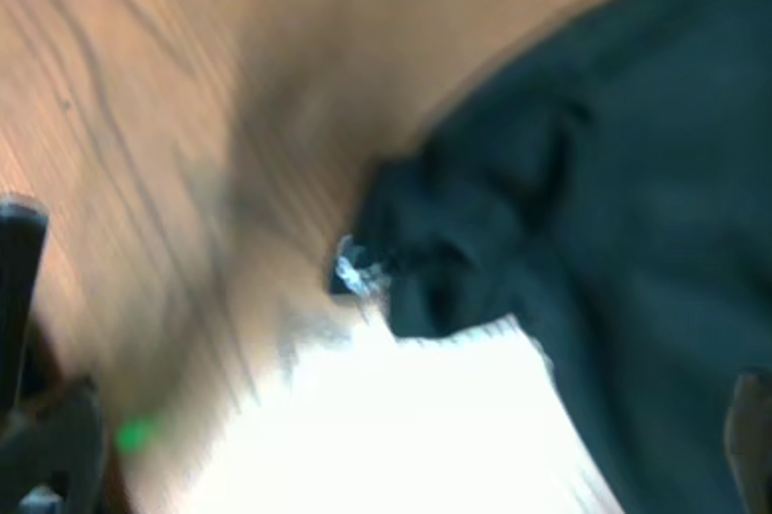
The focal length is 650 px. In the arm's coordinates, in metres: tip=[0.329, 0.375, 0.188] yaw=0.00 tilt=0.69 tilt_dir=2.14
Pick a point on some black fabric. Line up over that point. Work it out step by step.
Black fabric: at (731, 189)
Where the gripper would land: (600, 333)
Error right in the picture ≈ 0.052 m
Error up in the picture ≈ 0.058 m
Picture right, in the arm's axes = (cos(yaw), sin(yaw)) = (cos(0.00), sin(0.00)) = (1.000, 0.000)
Picture up, in the arm's axes = (-sin(yaw), cos(yaw)) = (0.000, 1.000)
Move = error right * picture right + error up * picture up = 0.052 * (1.000, 0.000) + 0.058 * (0.000, 1.000) = (0.052, 0.058) m
Goal = tip + move = (0.329, 0.375) + (0.052, 0.058) = (0.381, 0.433) m
Distance to move = sqrt(0.052^2 + 0.058^2) = 0.078 m
Lined up already (within 0.02 m)? 0.078 >= 0.02, so no
